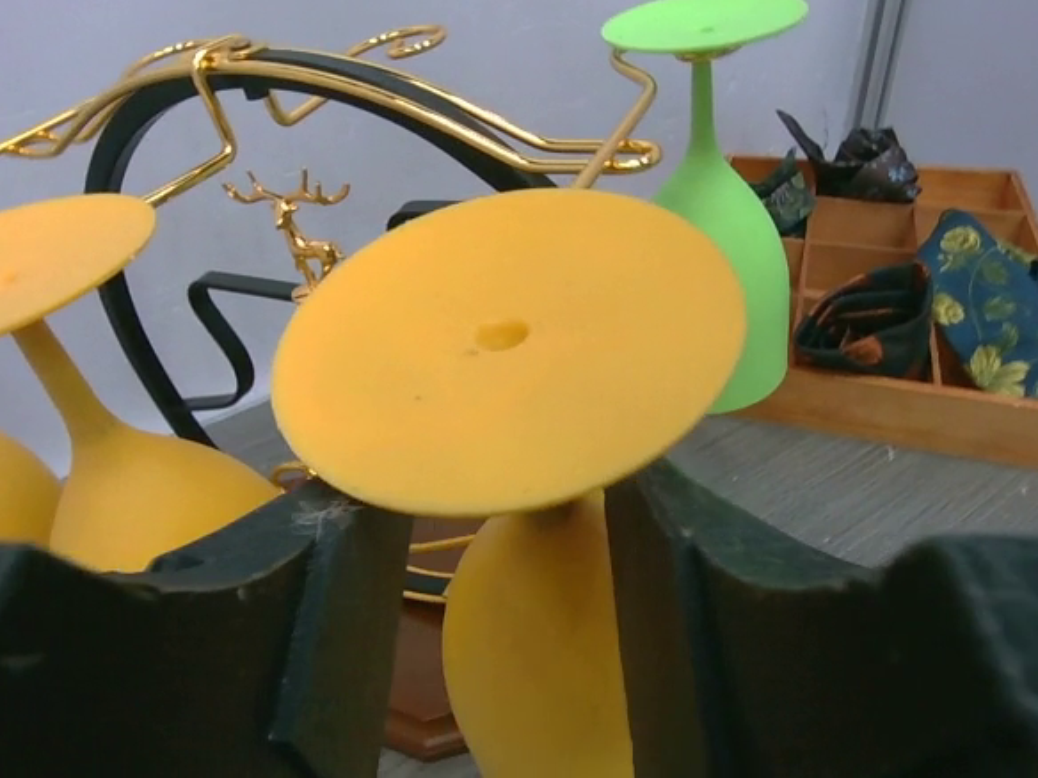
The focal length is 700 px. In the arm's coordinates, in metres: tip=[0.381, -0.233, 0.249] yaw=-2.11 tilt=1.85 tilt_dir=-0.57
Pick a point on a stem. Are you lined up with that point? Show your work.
Stem: pixel (86, 418)
Spot straight below the gripper: (508, 434)
Offset right in the picture ≈ -0.115 m
Offset up in the picture ≈ 0.029 m
Picture right, in the arm's axes = (cos(yaw), sin(yaw)) = (cos(-2.11), sin(-2.11)) = (-0.513, -0.858)
Picture up, in the arm's axes = (-sin(yaw), cos(yaw)) = (0.858, -0.513)
Move = offset right × picture right + offset up × picture up = -0.115 × (-0.513, -0.858) + 0.029 × (0.858, -0.513) = (0.084, 0.084) m
New position = tip + move = (0.381, -0.233) + (0.084, 0.084) = (0.465, -0.149) m
Distance to move = √(0.084² + 0.084²) = 0.119 m
Lined up (within 0.02 m)? 0.119 ≥ 0.02, so no
